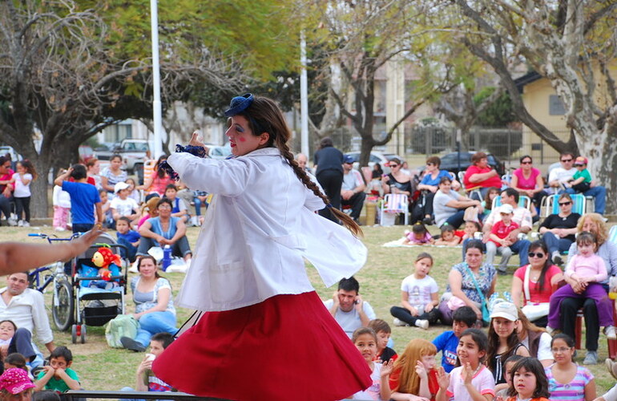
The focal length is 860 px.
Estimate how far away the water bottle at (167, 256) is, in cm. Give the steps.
Edges: (168, 244), (165, 272)
Actual span ≈ 37.6 cm
Span in the image = √((168 − 165)² + (272 − 244)²) = 28 px
Distance from the camera = focal length × actual span / span in the image = 860 × 37.6 / 28 = 1154.9 cm
